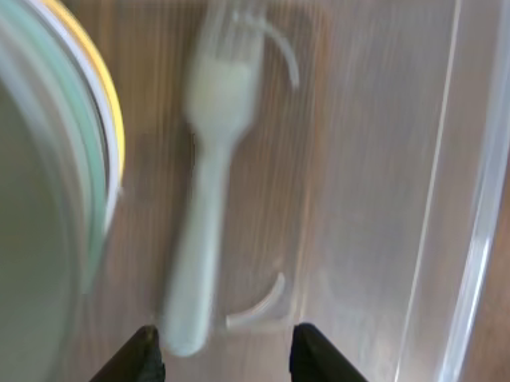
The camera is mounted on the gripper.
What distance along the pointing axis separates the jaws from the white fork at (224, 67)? Around 11.2 cm
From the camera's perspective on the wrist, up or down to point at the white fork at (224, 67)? Up
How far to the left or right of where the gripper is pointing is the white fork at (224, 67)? 0.2 cm to the left
